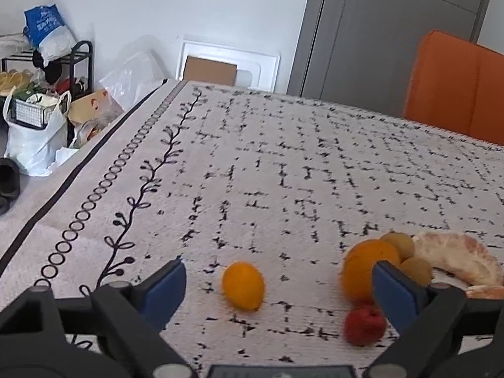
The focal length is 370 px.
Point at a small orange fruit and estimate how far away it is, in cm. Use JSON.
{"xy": [243, 285], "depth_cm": 18.5}
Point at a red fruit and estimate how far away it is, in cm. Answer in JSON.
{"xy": [364, 325], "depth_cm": 17.8}
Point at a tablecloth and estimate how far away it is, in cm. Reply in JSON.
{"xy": [285, 166], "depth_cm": 33.0}
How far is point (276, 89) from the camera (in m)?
1.664
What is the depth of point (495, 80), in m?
0.788
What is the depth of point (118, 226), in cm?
22.0
